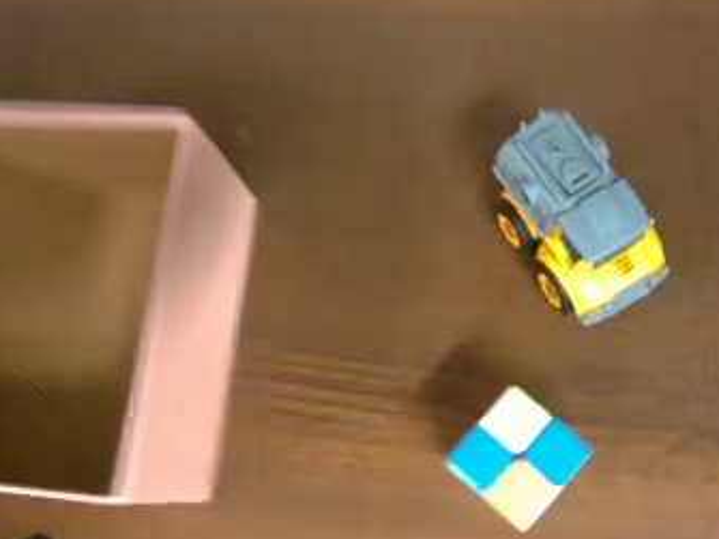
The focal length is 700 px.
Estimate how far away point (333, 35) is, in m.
0.466
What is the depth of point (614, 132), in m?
0.426
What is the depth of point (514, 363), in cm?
39.9
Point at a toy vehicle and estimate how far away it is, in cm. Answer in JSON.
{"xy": [571, 213], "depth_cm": 34.4}
